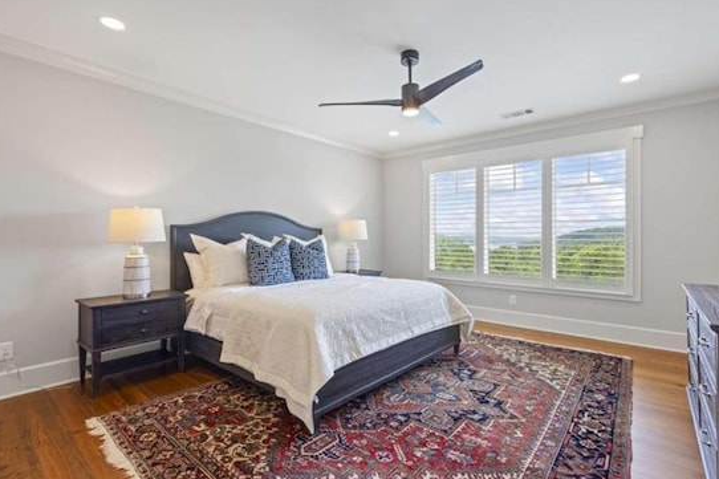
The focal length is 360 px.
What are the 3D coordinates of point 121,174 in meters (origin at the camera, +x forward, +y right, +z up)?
(3.40, -2.17, 0.59)

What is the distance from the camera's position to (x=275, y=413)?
2.47 metres

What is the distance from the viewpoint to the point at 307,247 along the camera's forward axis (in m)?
4.19

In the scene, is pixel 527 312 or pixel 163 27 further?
pixel 527 312

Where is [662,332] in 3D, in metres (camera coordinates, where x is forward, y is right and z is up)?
(3.79, 3.24, -1.00)

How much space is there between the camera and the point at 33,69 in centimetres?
297

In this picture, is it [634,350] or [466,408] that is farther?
[634,350]

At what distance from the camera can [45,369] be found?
2949 mm

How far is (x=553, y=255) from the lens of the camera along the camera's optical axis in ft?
14.8

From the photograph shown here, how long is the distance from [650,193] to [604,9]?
2.40 metres

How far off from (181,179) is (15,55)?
1.45 m

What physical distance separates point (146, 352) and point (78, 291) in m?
0.78

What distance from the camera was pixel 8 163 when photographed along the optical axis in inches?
112

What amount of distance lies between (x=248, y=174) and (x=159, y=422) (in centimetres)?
283

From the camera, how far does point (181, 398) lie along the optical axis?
107 inches

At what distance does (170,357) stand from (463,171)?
4394 millimetres

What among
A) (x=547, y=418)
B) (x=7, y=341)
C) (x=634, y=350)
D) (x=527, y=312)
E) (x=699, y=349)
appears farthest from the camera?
(x=527, y=312)

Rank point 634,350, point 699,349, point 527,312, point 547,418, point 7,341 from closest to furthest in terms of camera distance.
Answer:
point 699,349
point 547,418
point 7,341
point 634,350
point 527,312

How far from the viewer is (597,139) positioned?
4214 mm

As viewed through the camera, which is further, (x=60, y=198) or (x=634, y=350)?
(x=634, y=350)

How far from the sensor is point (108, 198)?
3.31 meters

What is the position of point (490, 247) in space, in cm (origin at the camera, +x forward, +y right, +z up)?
(512, 185, -12)

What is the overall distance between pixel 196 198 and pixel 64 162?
112 cm
